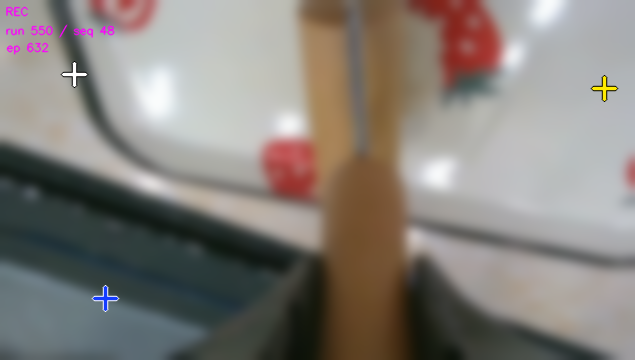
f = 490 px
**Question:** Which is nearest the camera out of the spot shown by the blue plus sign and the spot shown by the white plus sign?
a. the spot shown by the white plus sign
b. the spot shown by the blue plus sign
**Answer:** a

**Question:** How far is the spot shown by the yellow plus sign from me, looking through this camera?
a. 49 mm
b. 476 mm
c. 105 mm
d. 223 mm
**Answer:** d

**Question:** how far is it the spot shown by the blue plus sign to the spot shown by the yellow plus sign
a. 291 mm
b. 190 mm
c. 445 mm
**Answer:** c

